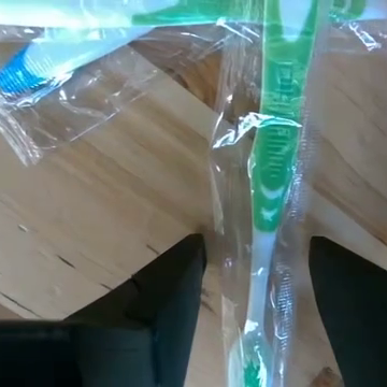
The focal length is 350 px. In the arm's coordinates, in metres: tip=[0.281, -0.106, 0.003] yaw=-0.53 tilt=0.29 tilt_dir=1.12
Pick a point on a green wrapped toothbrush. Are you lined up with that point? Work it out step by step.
Green wrapped toothbrush: pixel (272, 184)
Spot straight below the gripper: (258, 256)
Gap right in the image: about 0.002 m
Gap up in the image: about 0.023 m
Image right, in the arm's axes = (cos(yaw), sin(yaw)) = (cos(-0.53), sin(-0.53)) = (0.863, -0.506)
Image up, in the arm's axes = (-sin(yaw), cos(yaw)) = (0.506, 0.863)
Move = gap right * image right + gap up * image up = 0.002 * (0.863, -0.506) + 0.023 * (0.506, 0.863) = (0.013, 0.019) m
New position = tip + move = (0.281, -0.106) + (0.013, 0.019) = (0.294, -0.087) m
Distance to move = sqrt(0.013^2 + 0.019^2) = 0.023 m
Lined up (within 0.02 m)? 0.023 >= 0.02, so no
